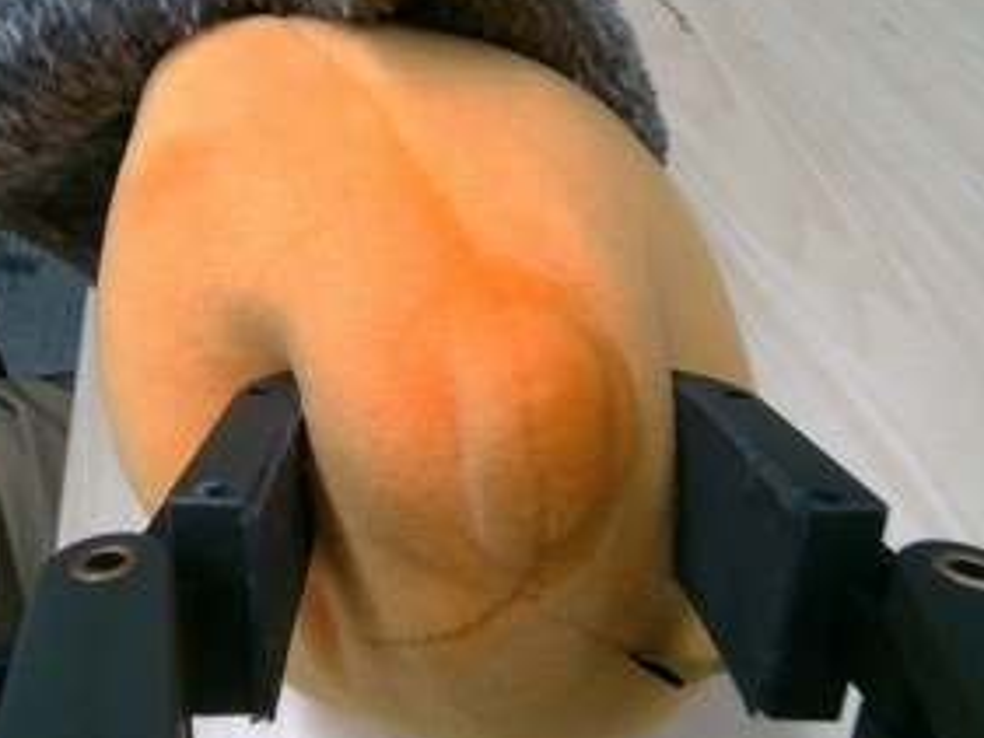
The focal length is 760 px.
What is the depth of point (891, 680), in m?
0.07
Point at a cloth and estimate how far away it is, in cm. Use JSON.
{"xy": [106, 57], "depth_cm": 12.4}
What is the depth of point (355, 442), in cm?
8.2
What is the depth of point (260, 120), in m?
0.09
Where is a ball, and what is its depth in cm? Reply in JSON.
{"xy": [442, 302], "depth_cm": 8.3}
